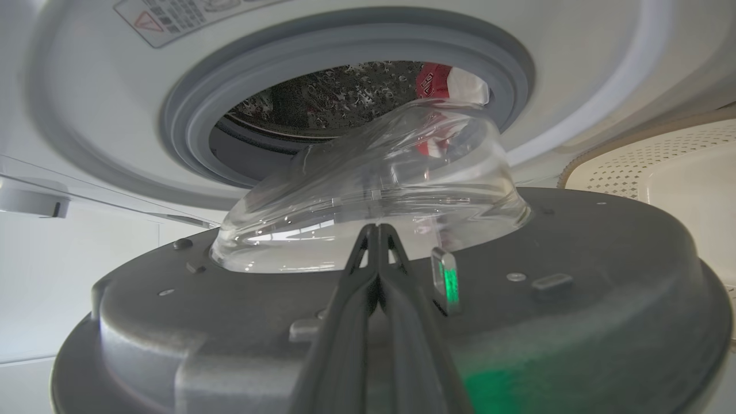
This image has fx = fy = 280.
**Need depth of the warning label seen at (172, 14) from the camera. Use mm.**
That's 113 mm.

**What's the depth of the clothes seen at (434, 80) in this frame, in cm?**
Roughly 30.3 cm from the viewpoint.

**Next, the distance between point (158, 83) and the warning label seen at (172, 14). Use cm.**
4.6 cm or so.

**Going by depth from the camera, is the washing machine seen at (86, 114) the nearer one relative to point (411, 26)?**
no

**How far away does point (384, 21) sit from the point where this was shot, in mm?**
I'd say 131 mm.

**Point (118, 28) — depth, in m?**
Depth: 0.113 m.

